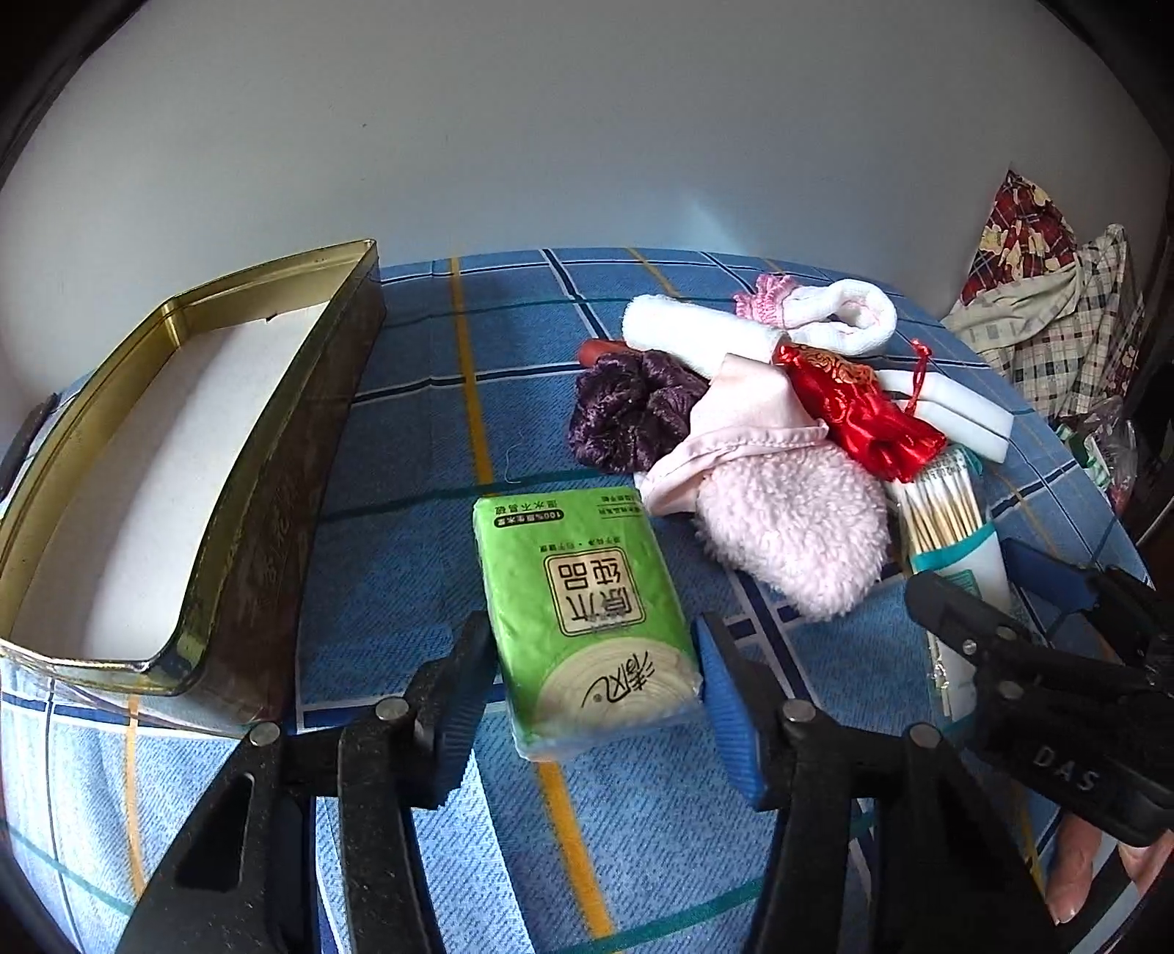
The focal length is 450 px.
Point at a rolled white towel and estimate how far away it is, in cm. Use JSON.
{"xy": [698, 331], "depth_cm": 18.0}
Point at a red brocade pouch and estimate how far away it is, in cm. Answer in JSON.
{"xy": [855, 408], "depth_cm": 15.6}
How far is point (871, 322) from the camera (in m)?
0.208
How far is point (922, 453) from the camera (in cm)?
13.9
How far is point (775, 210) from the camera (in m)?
0.373
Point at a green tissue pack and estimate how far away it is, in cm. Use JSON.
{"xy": [584, 613], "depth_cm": 10.3}
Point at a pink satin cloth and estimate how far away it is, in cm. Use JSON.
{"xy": [742, 434], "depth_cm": 14.0}
